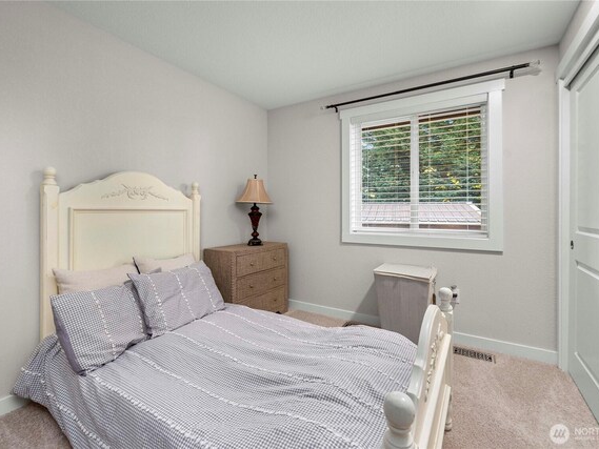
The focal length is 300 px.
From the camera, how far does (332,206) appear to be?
3341 mm

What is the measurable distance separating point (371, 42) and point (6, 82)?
236cm

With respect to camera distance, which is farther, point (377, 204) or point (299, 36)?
point (377, 204)

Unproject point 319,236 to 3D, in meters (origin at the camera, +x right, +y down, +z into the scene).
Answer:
(0.23, 0.13, 3.43)

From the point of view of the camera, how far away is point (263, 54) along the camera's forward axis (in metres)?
2.46

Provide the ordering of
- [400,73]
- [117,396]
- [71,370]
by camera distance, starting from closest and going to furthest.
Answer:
[117,396] < [71,370] < [400,73]

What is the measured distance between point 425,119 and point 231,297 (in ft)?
8.12

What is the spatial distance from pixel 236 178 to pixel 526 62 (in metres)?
2.83

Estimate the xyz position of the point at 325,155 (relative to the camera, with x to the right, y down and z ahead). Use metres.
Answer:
(0.30, -0.78, 3.35)

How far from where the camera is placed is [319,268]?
3.44 meters

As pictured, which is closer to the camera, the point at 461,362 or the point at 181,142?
the point at 461,362

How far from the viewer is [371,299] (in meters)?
3.11

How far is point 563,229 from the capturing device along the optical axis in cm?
212

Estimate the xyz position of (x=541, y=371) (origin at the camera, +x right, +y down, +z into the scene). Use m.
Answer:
(1.80, 1.09, 2.16)

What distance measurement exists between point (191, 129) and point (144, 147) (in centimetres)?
52

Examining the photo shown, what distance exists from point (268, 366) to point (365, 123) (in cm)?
260

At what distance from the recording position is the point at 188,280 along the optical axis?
2.19 metres

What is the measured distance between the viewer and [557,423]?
1623 millimetres

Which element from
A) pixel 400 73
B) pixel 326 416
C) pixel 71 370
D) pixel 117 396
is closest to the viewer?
pixel 326 416

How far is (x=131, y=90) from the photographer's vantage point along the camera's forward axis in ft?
7.82

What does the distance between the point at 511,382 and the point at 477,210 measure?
1349mm

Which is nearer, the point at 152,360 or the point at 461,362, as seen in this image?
the point at 152,360

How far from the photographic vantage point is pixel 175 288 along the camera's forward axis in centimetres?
207
